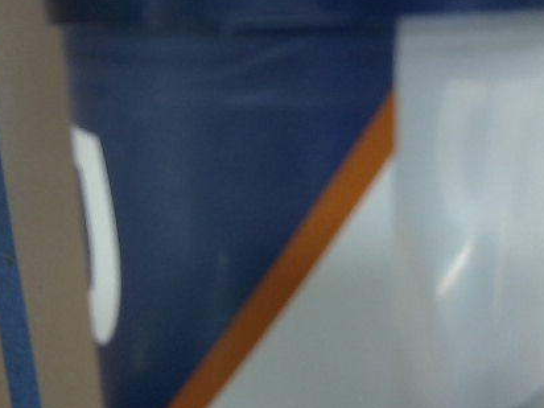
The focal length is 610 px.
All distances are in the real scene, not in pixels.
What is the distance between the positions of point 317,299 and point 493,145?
7.0cm

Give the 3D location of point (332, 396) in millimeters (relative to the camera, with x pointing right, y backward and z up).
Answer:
(10, -109, -34)

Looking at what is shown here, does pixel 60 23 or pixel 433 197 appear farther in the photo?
pixel 60 23

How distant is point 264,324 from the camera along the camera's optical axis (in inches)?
4.12

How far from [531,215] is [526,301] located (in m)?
0.029

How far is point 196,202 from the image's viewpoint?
105 mm

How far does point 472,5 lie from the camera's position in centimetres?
12.0

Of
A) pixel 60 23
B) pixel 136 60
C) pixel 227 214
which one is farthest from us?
pixel 60 23

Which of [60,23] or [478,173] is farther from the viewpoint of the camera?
[60,23]

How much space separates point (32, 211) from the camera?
21.2 centimetres

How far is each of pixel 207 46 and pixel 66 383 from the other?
0.151 metres

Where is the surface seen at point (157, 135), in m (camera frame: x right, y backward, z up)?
(-0.022, -0.116, 0.013)

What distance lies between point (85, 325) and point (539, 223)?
159 mm

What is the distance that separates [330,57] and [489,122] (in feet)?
0.197

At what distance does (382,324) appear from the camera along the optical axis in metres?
0.115

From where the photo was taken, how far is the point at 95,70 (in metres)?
0.142

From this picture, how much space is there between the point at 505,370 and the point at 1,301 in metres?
0.164

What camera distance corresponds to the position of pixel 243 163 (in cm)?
10.2

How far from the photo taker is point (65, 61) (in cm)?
20.0

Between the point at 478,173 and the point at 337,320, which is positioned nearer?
the point at 337,320

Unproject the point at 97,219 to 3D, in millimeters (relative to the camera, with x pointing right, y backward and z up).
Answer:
(-50, -173, -4)

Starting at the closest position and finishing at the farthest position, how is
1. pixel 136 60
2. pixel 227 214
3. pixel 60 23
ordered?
1. pixel 227 214
2. pixel 136 60
3. pixel 60 23

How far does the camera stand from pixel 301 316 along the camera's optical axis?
10.6cm
